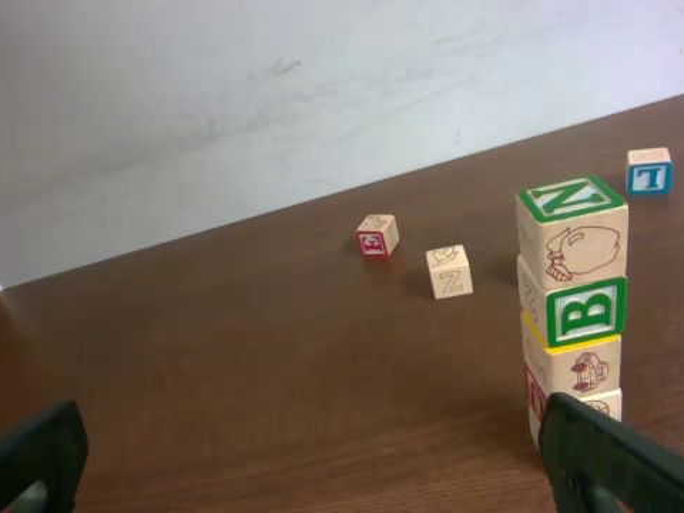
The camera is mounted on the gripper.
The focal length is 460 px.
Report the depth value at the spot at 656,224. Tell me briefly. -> Looking through the camera, the spot at 656,224 is about 0.392 m away.
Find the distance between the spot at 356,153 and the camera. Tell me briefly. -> Along the camera's viewing axis, the spot at 356,153 is 0.598 m out.
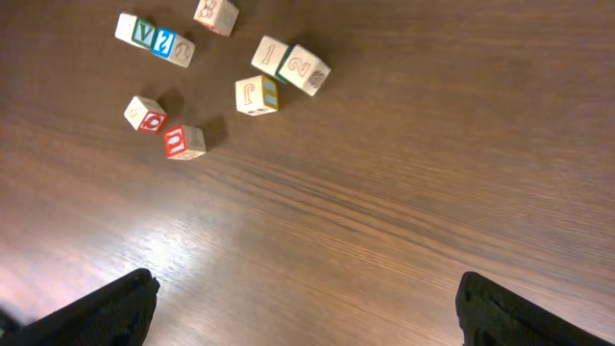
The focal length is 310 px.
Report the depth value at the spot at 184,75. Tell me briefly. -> Looking through the camera, the spot at 184,75 is about 0.379 m away.
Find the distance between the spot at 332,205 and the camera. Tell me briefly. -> Along the camera's viewing axis, the spot at 332,205 is 0.298 m out.
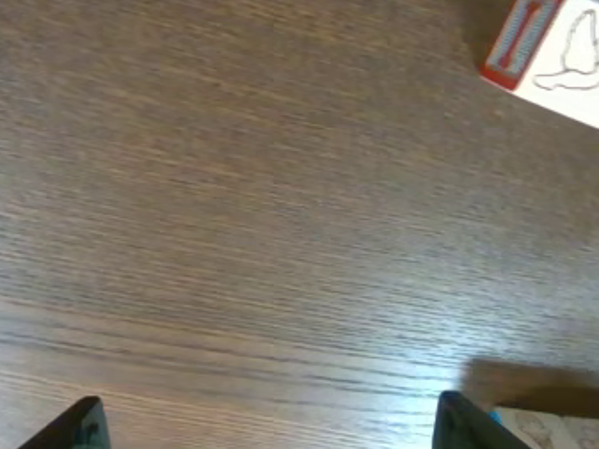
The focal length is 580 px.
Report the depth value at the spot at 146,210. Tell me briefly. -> Looking through the camera, the spot at 146,210 is about 0.200 m away.
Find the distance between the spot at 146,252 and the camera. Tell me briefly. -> Along the camera's viewing axis, the spot at 146,252 is 0.207 m out.
